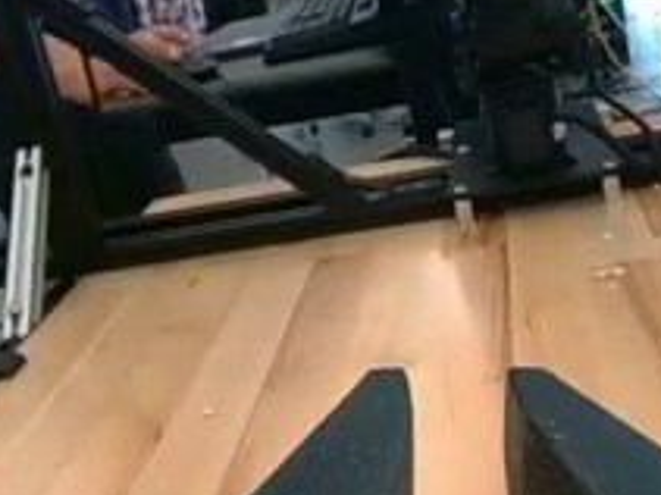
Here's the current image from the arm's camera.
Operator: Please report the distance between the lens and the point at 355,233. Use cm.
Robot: around 78.7cm
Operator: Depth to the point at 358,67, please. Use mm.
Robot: around 1134mm
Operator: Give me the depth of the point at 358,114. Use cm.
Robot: around 115.9cm
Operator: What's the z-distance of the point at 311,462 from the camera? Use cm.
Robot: around 8.2cm
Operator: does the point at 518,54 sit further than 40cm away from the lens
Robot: yep
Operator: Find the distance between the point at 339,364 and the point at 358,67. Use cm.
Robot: around 62.0cm
